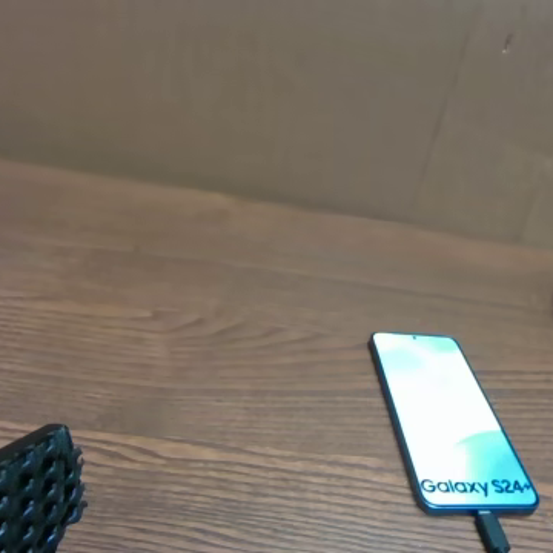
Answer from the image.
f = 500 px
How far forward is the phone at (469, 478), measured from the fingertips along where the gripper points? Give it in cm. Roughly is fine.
14
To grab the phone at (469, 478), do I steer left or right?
right
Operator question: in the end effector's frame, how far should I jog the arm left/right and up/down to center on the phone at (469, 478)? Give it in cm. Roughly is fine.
right by 9; down by 17
